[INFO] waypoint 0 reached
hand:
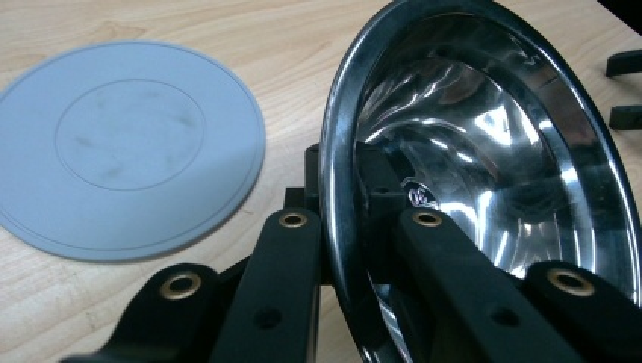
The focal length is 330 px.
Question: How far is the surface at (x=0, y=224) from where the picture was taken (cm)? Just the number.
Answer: 16.9

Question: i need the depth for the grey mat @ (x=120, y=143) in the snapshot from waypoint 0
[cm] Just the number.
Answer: 20.2

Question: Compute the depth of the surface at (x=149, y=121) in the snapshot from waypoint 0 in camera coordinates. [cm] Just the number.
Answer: 21.3

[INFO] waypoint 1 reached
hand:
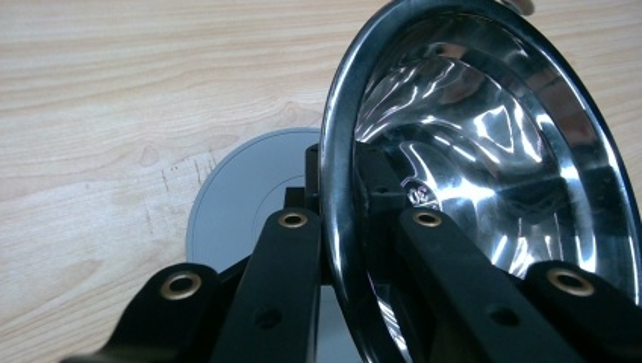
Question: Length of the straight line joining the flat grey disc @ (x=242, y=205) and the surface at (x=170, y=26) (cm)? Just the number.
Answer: 16.4

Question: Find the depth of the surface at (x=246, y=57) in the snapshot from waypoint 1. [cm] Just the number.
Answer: 26.6

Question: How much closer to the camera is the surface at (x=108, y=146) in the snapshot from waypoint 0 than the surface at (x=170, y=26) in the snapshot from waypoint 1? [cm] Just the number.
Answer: 6.1

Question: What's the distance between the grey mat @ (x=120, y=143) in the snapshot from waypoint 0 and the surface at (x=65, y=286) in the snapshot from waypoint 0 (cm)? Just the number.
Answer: 8.6

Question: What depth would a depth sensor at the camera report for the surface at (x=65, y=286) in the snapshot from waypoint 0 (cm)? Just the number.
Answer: 16.5

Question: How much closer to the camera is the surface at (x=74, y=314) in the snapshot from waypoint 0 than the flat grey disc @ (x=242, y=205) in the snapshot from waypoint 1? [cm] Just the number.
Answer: 5.2

